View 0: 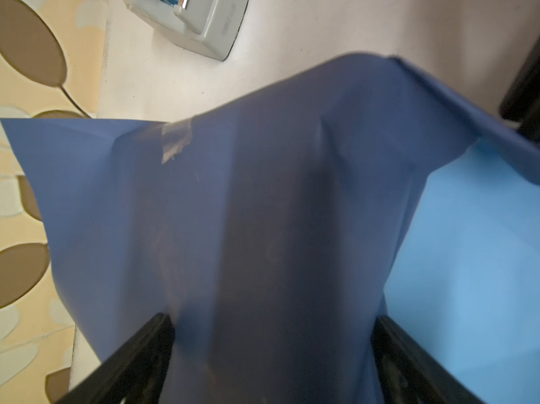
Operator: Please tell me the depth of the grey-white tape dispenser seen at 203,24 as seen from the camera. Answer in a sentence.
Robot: From where the picture was taken, the grey-white tape dispenser seen at 203,24 is about 17.0 cm away.
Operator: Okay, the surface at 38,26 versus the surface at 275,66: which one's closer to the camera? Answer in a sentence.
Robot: From the camera's viewpoint, the closer of the surface at 38,26 and the surface at 275,66 is the surface at 275,66.
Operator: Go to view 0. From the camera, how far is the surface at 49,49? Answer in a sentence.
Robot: From the lens, the surface at 49,49 is about 35.3 cm away.
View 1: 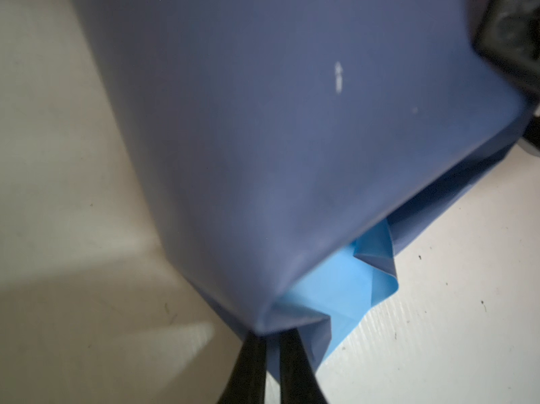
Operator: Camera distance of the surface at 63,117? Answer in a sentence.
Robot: The camera sees the surface at 63,117 at a depth of 8.5 cm.
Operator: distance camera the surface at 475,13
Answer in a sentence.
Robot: In camera coordinates, the surface at 475,13 has a depth of 6.4 cm.
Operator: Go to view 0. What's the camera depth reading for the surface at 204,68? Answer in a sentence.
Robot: The camera depth at the surface at 204,68 is 21.2 cm.
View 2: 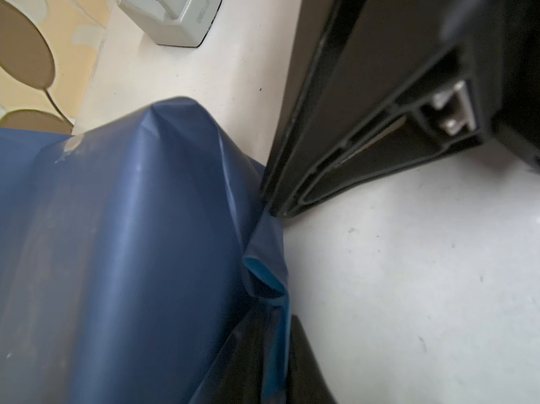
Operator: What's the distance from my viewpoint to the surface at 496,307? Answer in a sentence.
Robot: The distance between the lens and the surface at 496,307 is 7.8 cm.
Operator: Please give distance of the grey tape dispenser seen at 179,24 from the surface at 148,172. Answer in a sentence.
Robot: The distance of the grey tape dispenser seen at 179,24 from the surface at 148,172 is about 19.2 cm.
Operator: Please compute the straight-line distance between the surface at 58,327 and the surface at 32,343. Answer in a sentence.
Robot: The surface at 32,343 lies at a distance from the surface at 58,327 of about 2.2 cm.
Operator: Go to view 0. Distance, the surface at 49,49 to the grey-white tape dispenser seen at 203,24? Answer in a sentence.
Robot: Going straight from the surface at 49,49 to the grey-white tape dispenser seen at 203,24 covers 35.5 cm.
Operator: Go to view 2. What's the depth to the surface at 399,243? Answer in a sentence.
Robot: From the lens, the surface at 399,243 is about 9.8 cm away.
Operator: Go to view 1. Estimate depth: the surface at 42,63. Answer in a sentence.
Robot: The camera's distance to the surface at 42,63 comes out to 8.5 cm.
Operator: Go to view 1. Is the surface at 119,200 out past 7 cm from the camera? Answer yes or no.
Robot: Yes.
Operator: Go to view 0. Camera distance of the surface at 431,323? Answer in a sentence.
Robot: The camera is separated from the surface at 431,323 by 10.4 cm.
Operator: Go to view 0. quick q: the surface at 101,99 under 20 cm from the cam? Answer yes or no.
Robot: No.
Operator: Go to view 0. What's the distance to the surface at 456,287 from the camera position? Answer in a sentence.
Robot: Measured from the camera, the surface at 456,287 is 9.9 cm away.
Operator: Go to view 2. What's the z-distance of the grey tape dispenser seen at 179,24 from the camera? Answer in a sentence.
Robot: Looking through the camera, the grey tape dispenser seen at 179,24 is about 20.5 cm away.
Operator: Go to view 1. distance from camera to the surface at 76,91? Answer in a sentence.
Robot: The camera's distance to the surface at 76,91 comes out to 8.8 cm.
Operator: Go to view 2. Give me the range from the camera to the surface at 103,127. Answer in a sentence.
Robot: In camera coordinates, the surface at 103,127 has a depth of 9.9 cm.
